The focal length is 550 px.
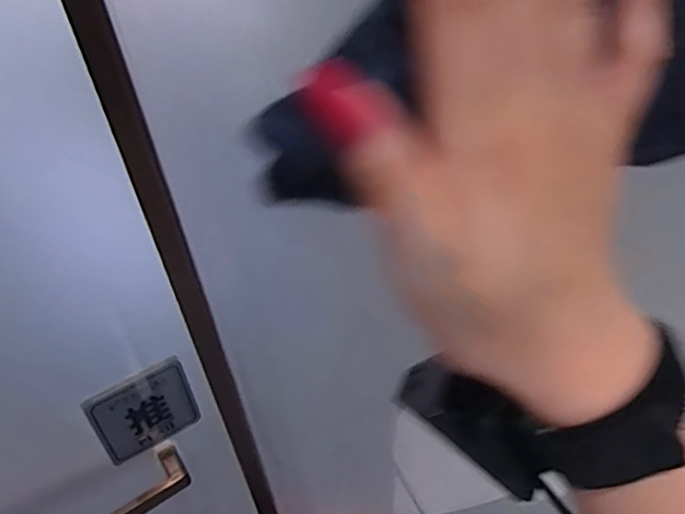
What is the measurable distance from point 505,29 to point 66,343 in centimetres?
53.4

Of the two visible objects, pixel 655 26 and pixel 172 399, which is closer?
pixel 655 26

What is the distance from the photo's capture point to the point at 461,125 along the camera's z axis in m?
0.148

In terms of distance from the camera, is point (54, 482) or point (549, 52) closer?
point (549, 52)

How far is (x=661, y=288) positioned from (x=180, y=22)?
657mm

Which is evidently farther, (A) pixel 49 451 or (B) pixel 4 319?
(A) pixel 49 451

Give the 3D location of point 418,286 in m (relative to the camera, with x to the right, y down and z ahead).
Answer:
(0.023, 0.009, 0.163)

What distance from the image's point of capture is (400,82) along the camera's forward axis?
14.9cm

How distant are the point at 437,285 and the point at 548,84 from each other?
6.5 cm

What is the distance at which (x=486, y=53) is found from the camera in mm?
144

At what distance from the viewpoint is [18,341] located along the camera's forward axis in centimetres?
51.3

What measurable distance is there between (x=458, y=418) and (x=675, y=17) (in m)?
0.153

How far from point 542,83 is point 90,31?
5.14 inches

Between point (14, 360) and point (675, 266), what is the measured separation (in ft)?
2.502

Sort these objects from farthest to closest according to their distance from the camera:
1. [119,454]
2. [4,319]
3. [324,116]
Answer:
[119,454], [4,319], [324,116]

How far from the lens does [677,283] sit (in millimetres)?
700

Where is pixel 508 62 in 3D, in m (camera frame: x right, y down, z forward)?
(0.045, -0.053, 0.147)

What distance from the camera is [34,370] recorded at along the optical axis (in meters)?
0.543

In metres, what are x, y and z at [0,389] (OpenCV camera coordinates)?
(-0.326, 0.126, 0.531)

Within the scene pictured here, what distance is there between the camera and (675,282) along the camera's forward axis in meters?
0.701

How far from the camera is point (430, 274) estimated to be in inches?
6.27

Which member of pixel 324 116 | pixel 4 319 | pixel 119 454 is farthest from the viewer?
pixel 119 454

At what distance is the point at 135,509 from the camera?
57.0cm
